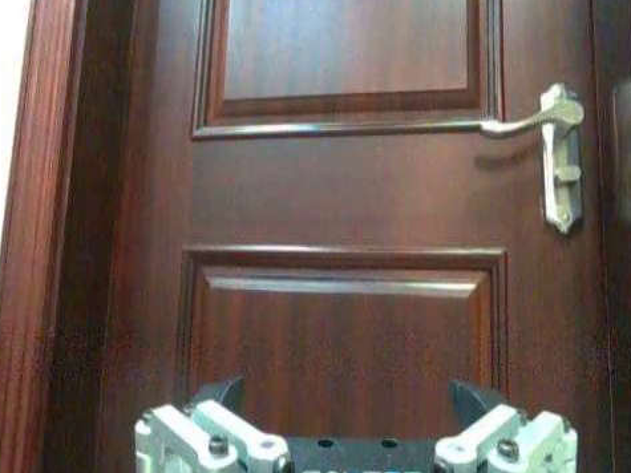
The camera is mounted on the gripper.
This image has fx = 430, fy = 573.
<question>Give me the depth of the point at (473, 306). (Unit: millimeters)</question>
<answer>548 millimeters</answer>
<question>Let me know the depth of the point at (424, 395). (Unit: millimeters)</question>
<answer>546 millimeters</answer>
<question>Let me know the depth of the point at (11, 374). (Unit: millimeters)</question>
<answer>529 millimeters</answer>
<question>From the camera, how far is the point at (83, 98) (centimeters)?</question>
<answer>59.7 centimeters</answer>
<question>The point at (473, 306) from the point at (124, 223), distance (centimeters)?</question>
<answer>51.0 centimeters</answer>
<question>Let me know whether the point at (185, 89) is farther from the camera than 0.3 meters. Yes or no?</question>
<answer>yes</answer>
